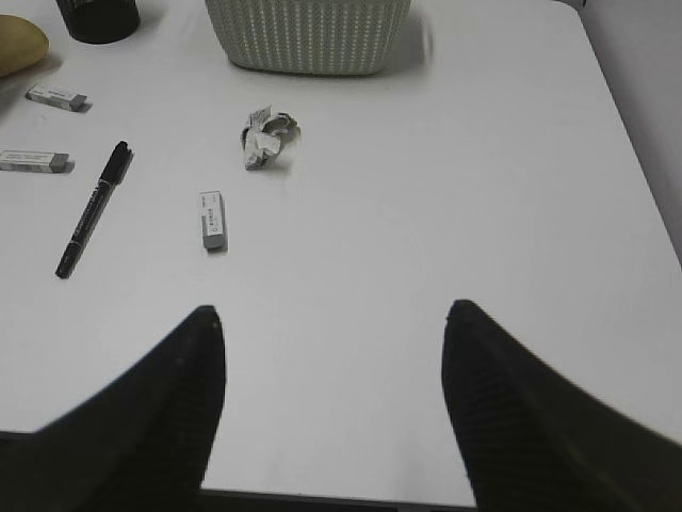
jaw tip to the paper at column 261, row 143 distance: 35.6 cm.
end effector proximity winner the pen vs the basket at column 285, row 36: The pen.
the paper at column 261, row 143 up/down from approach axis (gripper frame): Down 4.1 cm.
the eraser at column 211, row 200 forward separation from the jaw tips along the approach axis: 30.0 cm.
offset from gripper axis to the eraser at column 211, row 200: Left 9.7 cm; down 7.5 cm.
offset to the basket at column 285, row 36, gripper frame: Left 4.2 cm; up 3.9 cm; forward 43.3 cm.
